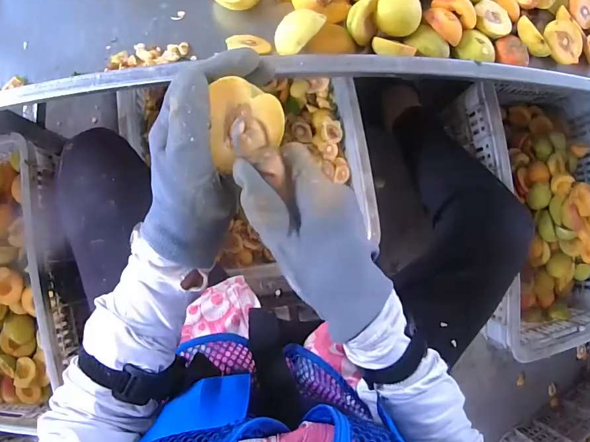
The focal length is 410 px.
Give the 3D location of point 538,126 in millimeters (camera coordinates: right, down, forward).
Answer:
(557, -206, 784)

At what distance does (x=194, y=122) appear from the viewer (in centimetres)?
24.4

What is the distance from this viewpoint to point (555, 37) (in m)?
0.461

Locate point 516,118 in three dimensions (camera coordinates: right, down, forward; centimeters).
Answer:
(50.1, -22.3, 79.5)

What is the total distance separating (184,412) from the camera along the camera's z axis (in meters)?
0.281

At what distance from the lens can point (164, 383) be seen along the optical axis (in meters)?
0.317

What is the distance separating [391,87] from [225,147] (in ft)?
1.922

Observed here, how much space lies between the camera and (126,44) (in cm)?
43.7

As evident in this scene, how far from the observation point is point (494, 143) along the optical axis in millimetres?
634

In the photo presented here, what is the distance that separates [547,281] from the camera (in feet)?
2.360

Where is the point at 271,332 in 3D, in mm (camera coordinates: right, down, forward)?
(-23, 116, 410)

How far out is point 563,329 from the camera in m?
0.674

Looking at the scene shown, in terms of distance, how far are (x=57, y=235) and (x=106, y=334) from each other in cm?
41.8

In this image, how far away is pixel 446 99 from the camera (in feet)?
2.628

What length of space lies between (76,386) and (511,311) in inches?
25.24

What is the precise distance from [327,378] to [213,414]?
167 mm
